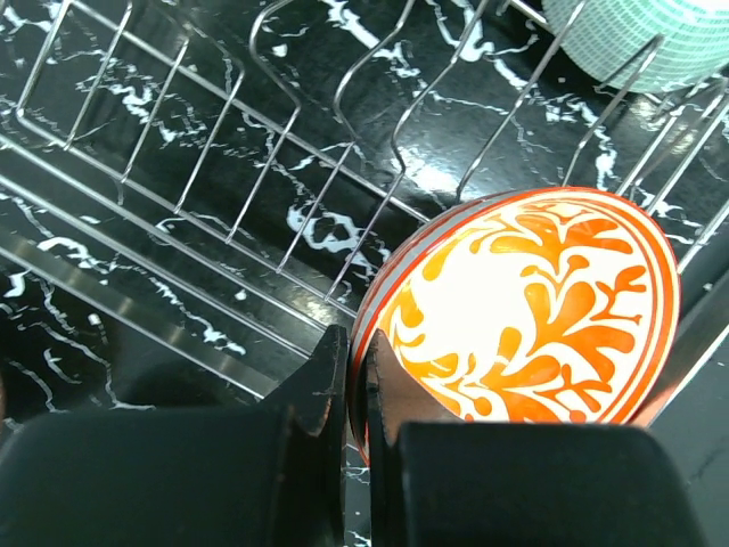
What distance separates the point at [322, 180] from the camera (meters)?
Around 0.248 m
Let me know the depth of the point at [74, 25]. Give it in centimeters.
Around 23.2 cm
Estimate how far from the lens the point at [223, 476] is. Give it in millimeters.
Around 39 mm
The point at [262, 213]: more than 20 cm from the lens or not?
Yes
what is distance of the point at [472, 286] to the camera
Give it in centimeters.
Around 17.1 cm
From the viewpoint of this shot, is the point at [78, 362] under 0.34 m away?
Yes
